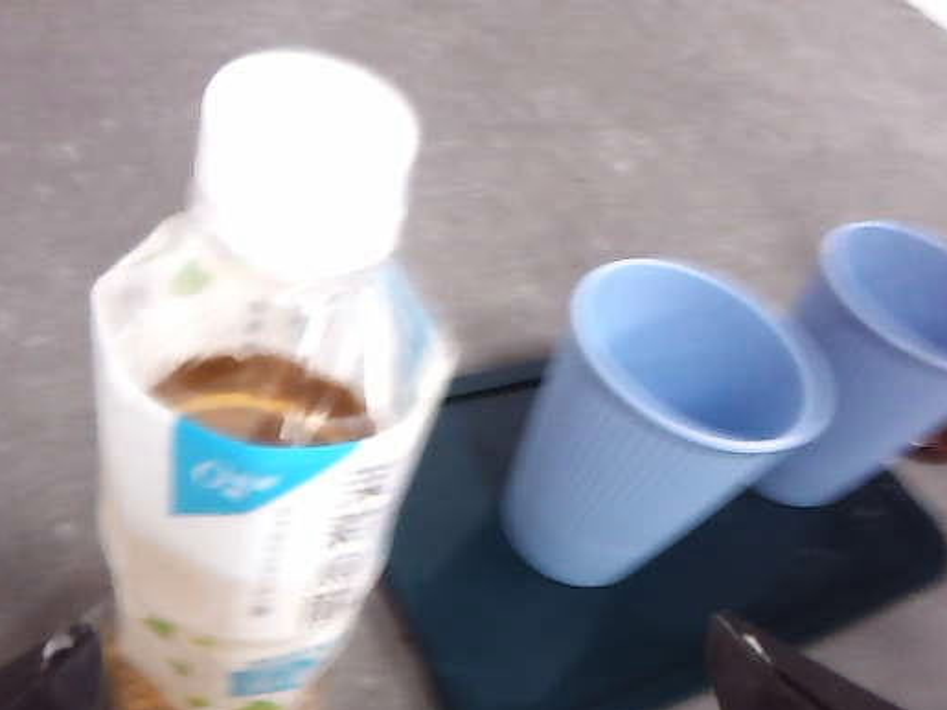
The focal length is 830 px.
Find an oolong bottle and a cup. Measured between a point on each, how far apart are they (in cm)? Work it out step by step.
Oolong bottle: at (273, 359), depth ≈ 12.8 cm
Cup: at (677, 390), depth ≈ 31.7 cm
Gap across the image ≈ 12.3 cm
Depth gap = 31.7 - 12.8 = 18.9 cm
Distance = √(gap across the image² + depth gap²) = √(12.3² + 18.9²) = 22.5 cm
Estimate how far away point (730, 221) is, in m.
0.532
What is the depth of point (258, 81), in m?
0.115
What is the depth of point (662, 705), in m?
0.304
